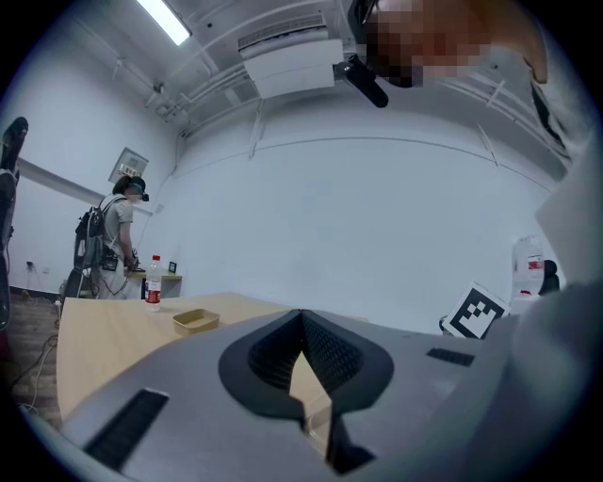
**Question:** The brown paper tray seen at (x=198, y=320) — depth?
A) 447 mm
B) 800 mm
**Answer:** A)

